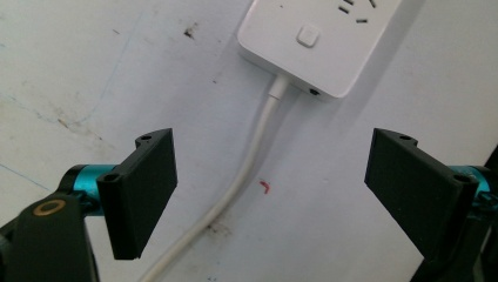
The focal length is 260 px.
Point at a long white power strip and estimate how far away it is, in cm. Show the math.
Location: (308, 39)
Endpoints: (242, 49), (372, 49)
Span in pixels = 372 - 242 = 130 px
Physical span: about 8.7 cm
Distance = focal length * physical span / span in pixels = 260 * 8.7 / 130 = 17.4 cm
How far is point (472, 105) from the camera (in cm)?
19.9
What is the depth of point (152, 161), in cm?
8.6
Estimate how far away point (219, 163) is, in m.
0.205
